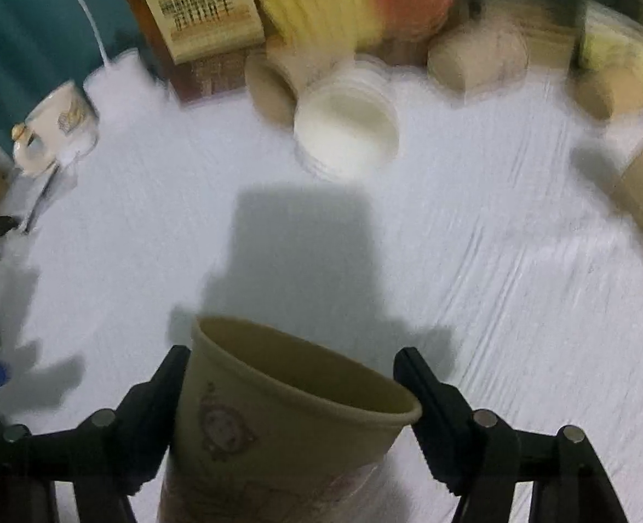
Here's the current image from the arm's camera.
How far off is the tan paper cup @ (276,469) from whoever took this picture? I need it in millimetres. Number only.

63

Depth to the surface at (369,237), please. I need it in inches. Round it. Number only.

8

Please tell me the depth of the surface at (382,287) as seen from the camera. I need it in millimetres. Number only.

189

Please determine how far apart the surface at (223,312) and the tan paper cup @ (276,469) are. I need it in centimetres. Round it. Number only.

14

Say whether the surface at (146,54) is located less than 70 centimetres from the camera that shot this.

Yep

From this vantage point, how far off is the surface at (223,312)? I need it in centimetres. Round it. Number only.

20

